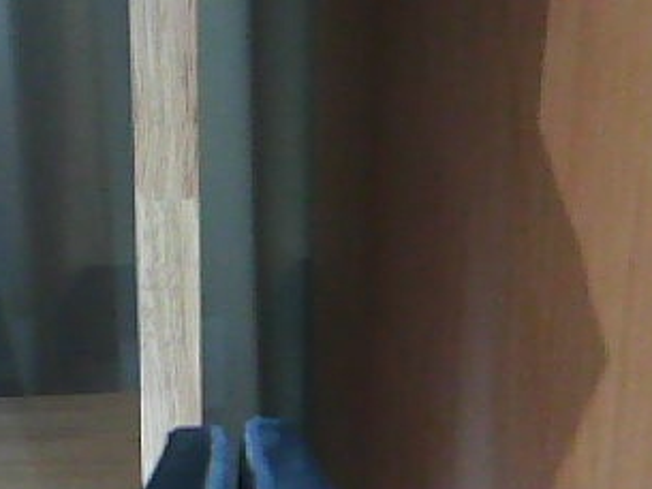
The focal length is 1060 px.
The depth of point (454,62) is 44.8 cm.
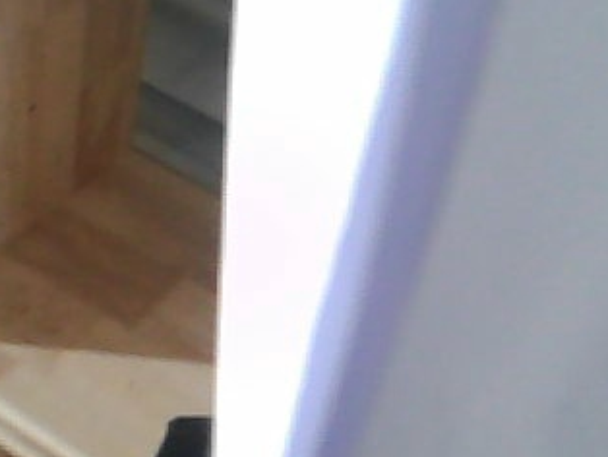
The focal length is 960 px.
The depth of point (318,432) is 8.3 cm.
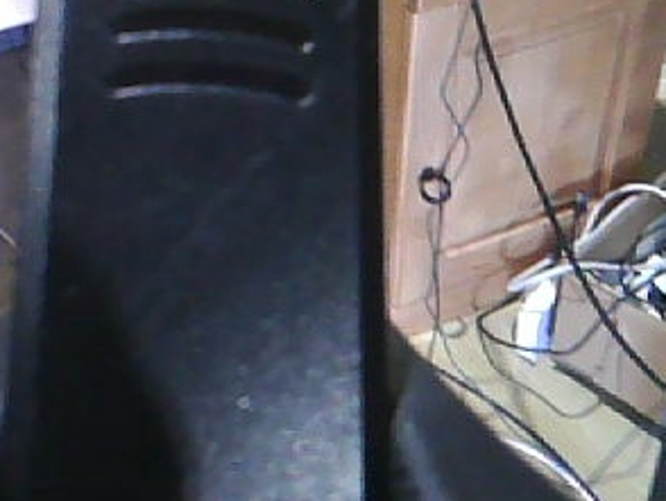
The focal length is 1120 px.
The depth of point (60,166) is 10.2 cm.
